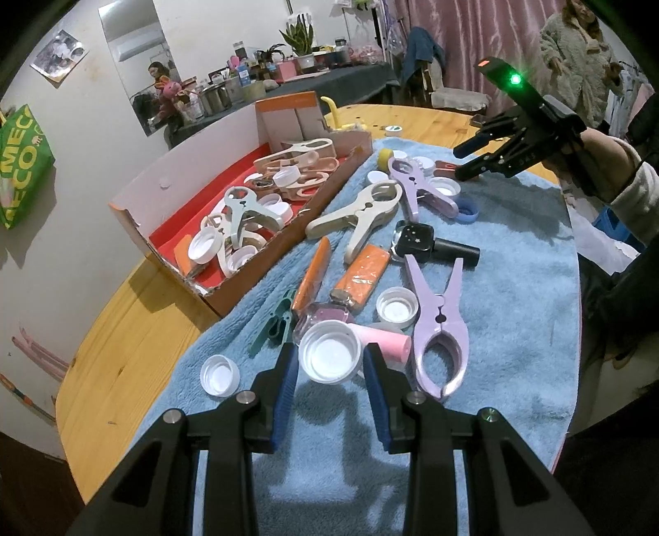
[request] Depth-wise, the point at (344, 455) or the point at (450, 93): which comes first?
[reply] point at (344, 455)
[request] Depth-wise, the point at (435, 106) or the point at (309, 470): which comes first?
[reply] point at (309, 470)
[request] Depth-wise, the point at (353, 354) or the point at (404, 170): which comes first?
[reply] point at (353, 354)
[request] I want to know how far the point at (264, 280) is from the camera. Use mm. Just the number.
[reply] 205
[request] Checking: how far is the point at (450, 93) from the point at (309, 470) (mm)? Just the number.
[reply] 2406
